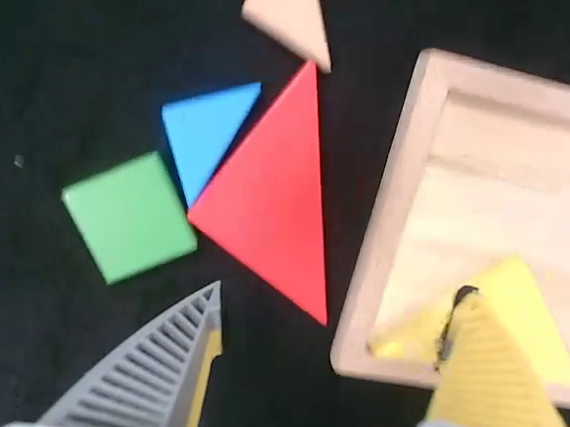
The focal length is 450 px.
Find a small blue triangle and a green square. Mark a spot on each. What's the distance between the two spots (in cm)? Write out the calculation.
Small blue triangle: at (207, 124), depth ≈ 14.9 cm
Green square: at (130, 217), depth ≈ 15.6 cm
Difference across the image ≈ 4.2 cm
Depth difference = 15.6 - 14.9 = 0.7 cm
Distance = √(difference across the image² + depth difference²) = √(4.2² + 0.7²) = 4.3 cm
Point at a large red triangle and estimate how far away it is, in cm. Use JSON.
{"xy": [276, 204], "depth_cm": 16.0}
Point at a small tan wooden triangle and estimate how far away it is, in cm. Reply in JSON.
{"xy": [286, 20], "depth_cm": 14.5}
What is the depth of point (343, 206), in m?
0.167
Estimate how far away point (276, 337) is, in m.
0.179
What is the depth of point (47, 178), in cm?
15.9
